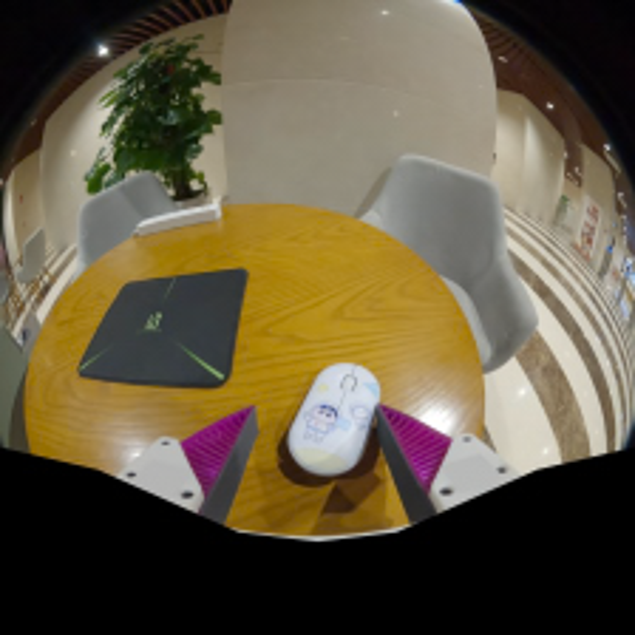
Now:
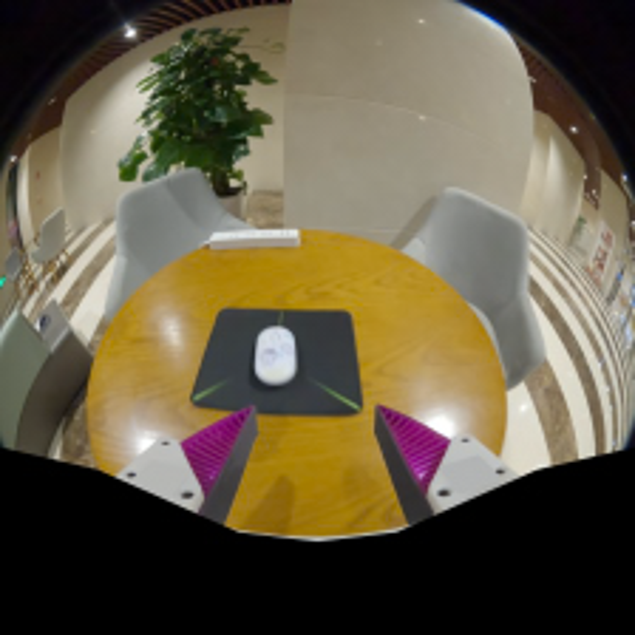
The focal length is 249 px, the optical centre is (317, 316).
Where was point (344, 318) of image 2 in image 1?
[238, 276]
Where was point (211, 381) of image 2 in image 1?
[95, 351]
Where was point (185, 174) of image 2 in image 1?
[139, 177]
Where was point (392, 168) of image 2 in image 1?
[339, 142]
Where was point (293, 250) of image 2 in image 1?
[212, 224]
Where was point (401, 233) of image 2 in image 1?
[359, 211]
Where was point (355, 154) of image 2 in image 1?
[298, 132]
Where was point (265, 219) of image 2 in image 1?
hidden
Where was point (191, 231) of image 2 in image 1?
hidden
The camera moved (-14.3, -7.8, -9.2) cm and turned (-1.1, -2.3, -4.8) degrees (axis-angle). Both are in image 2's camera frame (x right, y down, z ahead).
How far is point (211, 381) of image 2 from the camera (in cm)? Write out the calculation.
Same point in image 1: (95, 351)
Lens distortion: too large to triangulate
Estimated depth ~ 33.9 cm
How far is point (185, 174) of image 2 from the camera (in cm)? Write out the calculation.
Same point in image 1: (139, 177)
Lens distortion: too large to triangulate
Estimated depth ~ 92.3 cm
